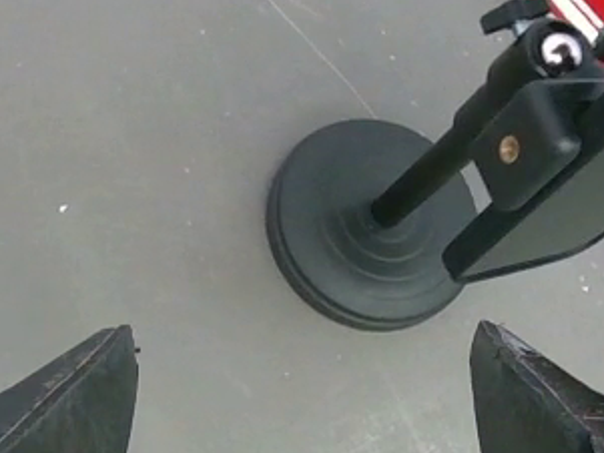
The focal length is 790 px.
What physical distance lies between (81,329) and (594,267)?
279mm

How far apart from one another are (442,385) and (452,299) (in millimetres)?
44

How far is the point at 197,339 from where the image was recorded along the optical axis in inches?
14.60

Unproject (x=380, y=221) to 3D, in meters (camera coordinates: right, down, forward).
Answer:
(0.039, -0.002, 0.391)

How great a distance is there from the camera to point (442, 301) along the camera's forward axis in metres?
0.398

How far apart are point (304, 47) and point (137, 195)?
128 millimetres

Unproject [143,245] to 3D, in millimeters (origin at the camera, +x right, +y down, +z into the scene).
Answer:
(-77, 9, 379)

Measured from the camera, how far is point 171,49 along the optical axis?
1.362 feet

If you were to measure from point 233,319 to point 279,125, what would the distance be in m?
0.108

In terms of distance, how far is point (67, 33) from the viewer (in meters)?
0.402

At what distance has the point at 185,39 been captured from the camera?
16.49 inches

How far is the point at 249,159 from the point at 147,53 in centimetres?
7.8

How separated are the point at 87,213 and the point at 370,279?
141 millimetres

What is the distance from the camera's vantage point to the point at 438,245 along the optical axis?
40.0 centimetres

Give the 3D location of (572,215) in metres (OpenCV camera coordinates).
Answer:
(0.085, -0.003, 0.248)

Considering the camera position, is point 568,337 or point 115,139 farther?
point 568,337

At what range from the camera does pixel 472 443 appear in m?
0.389

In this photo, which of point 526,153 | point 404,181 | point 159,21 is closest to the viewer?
point 526,153

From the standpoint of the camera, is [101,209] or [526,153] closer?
[526,153]

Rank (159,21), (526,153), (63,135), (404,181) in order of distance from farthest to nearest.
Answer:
(159,21) → (63,135) → (404,181) → (526,153)

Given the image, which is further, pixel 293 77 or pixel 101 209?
pixel 293 77

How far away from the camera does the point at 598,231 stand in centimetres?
26.7

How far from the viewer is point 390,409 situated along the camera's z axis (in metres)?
0.384
